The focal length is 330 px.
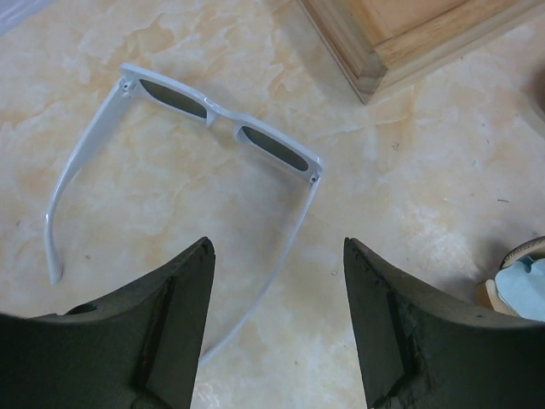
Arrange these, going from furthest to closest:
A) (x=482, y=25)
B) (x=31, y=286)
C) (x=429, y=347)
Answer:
(x=31, y=286), (x=482, y=25), (x=429, y=347)

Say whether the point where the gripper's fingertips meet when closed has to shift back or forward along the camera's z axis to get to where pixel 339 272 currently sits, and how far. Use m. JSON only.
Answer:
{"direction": "forward", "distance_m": 0.074}

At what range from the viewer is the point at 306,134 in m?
0.238

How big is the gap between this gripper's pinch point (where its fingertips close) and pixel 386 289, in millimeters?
65

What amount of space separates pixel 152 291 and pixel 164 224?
0.151 meters

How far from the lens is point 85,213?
23.4 centimetres

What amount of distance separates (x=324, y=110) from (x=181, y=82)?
0.108 m

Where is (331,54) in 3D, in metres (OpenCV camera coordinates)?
(0.041, -0.112, 0.245)

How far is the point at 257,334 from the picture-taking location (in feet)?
0.717

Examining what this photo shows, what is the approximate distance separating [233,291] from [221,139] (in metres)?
0.107

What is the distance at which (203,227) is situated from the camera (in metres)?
0.230

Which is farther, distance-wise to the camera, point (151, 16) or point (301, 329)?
point (151, 16)

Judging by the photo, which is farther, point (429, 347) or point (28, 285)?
point (28, 285)

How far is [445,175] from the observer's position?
23.1cm

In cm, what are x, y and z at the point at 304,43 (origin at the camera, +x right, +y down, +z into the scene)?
(2.1, -12.2, 24.9)

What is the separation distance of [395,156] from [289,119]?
7.9 cm

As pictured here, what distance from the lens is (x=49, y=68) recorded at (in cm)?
25.2

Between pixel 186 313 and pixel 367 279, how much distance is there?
0.060 meters

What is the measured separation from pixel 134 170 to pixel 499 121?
0.867 feet

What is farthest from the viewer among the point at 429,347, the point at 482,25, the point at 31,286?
the point at 31,286

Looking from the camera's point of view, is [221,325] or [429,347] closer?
[429,347]

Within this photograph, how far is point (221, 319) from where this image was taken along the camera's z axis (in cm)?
22.0

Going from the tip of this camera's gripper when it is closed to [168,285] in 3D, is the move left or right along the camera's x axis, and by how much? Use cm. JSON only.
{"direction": "left", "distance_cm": 3.2}

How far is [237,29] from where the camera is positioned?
0.827ft

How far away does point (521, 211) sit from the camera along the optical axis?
0.743 ft

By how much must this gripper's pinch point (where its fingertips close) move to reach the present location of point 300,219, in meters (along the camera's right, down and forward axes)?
(0.015, -0.009, 0.079)

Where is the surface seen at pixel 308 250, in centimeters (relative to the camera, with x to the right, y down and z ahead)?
(2.2, 3.1, 22.6)
